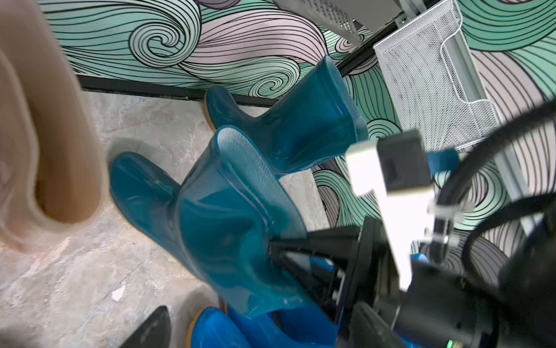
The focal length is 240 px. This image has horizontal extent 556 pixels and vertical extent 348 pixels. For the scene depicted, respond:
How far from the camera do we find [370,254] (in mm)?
183

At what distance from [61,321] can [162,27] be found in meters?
0.42

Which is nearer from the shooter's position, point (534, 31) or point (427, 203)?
point (427, 203)

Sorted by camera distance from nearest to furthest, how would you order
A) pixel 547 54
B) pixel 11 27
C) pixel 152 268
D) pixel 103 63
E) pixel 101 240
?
pixel 11 27
pixel 101 240
pixel 152 268
pixel 103 63
pixel 547 54

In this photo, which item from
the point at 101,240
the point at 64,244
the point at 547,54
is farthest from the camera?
the point at 547,54

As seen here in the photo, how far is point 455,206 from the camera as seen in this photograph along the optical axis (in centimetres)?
15.2

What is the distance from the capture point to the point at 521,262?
14.8 centimetres

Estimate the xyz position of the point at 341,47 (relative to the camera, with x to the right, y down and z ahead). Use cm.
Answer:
(16.5, -31.3, 65.5)

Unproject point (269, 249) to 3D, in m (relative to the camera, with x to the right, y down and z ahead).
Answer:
(-0.008, 0.065, 0.221)

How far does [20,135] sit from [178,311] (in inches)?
13.95

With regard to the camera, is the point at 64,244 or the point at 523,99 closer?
the point at 64,244

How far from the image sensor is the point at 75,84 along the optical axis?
14.1 cm

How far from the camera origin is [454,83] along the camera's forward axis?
0.50 metres

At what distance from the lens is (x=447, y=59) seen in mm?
504

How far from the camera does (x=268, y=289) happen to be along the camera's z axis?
0.21 m

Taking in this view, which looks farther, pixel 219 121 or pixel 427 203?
pixel 219 121

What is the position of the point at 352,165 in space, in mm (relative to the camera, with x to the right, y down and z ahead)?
(47, -5, 158)

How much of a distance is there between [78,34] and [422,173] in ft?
1.56

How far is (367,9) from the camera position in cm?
27.9

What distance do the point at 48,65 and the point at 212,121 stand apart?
15.82 inches

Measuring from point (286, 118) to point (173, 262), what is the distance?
309 mm

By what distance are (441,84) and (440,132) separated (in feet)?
0.29

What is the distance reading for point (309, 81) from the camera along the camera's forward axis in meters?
0.41
